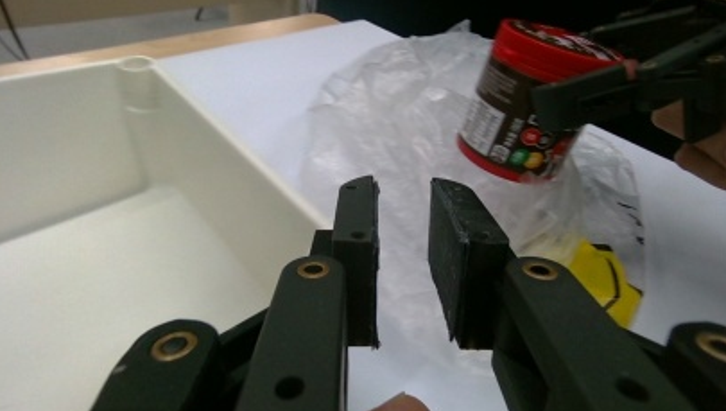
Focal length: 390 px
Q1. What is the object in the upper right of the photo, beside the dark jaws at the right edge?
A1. It is a brown cylindrical jar with a red lid.

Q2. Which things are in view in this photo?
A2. White tray, plastic bag, red-lidded jar, yellow item, black gripper jaws

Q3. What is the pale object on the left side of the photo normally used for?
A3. Holding or storing items

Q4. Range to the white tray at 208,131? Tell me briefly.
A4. The depth is 18.6 centimetres.

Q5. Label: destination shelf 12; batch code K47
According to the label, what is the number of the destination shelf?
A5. Shelf 12

